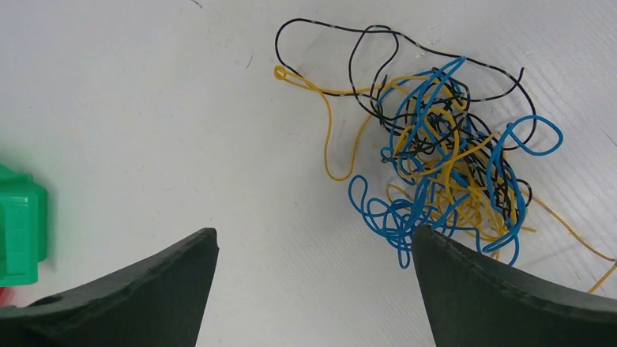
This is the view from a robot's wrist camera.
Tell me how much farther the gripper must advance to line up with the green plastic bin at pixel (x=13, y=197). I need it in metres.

0.149

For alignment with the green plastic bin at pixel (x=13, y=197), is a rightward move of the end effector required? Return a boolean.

false

